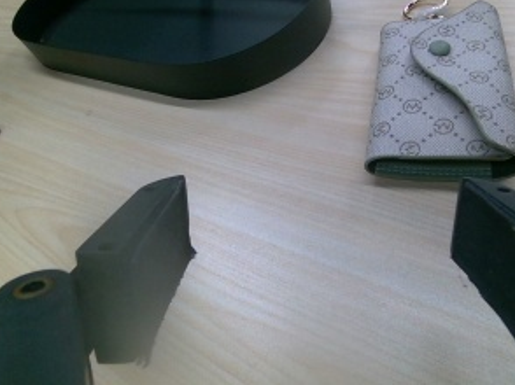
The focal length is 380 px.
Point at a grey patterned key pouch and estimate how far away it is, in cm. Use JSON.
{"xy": [445, 132], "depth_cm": 16.7}
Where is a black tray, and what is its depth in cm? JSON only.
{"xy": [193, 32], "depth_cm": 30.2}
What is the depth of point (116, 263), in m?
0.064
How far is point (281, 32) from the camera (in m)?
0.227
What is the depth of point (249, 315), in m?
0.160
